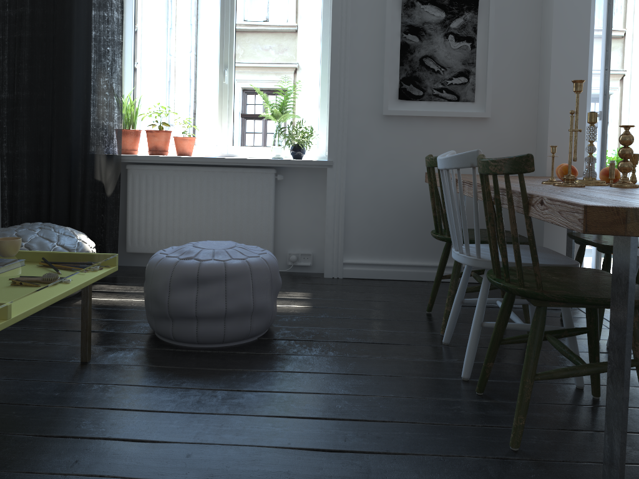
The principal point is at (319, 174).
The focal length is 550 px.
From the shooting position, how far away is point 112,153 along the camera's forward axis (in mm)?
3491

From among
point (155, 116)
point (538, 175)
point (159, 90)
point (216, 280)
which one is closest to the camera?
point (216, 280)

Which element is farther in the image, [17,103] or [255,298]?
[17,103]

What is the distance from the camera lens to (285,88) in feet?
13.4

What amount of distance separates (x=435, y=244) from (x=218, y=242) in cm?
162

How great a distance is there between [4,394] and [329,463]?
3.62ft

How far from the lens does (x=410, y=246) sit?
142 inches

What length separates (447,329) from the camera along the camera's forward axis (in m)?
2.37

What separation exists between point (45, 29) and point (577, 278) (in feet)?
11.0

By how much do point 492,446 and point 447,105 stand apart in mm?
2374

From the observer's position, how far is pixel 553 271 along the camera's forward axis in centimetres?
182

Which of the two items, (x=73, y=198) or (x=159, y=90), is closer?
(x=73, y=198)

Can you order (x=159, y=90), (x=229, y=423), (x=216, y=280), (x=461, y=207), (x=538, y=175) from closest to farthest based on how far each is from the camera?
(x=229, y=423) → (x=461, y=207) → (x=216, y=280) → (x=538, y=175) → (x=159, y=90)

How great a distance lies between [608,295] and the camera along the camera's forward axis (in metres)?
1.52

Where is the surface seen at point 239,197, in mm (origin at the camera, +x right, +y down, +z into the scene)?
(-534, 156, 3659)

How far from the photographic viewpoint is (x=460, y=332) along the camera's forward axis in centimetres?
255

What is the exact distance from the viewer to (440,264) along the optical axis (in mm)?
2804

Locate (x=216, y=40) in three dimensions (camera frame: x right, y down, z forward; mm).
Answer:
(-765, -997, 4092)

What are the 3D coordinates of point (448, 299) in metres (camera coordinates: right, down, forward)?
(0.59, 0.58, 2.52)

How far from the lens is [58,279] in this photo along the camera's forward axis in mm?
7975

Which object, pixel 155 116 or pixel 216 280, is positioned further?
pixel 155 116

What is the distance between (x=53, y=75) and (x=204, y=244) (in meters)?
1.81

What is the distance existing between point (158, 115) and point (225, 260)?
198 cm
